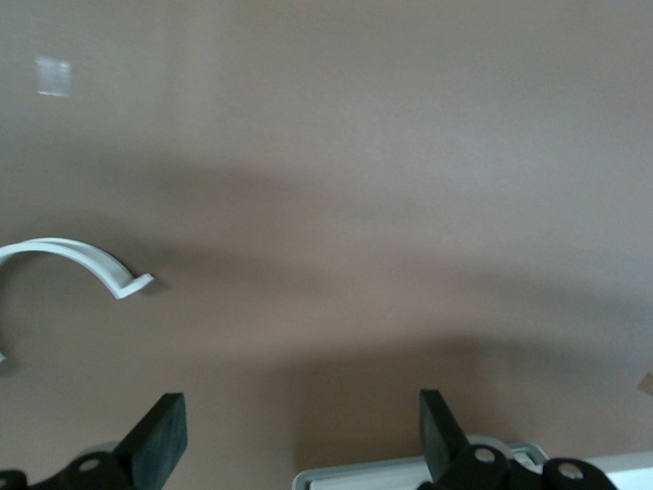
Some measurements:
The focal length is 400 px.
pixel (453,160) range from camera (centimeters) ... 37.8
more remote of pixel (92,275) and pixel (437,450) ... pixel (92,275)
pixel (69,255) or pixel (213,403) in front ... pixel (69,255)
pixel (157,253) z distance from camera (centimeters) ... 37.8
